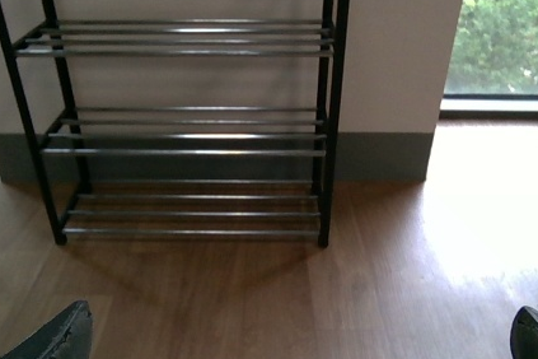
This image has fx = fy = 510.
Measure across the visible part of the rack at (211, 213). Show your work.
Physical size ≈ 51.9 cm
Edge pixels: (8, 70), (342, 70)
Size in the image = 342 − 8 = 334 px
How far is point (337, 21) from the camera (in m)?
0.716
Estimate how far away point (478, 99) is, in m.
1.403
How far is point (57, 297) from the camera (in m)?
0.808
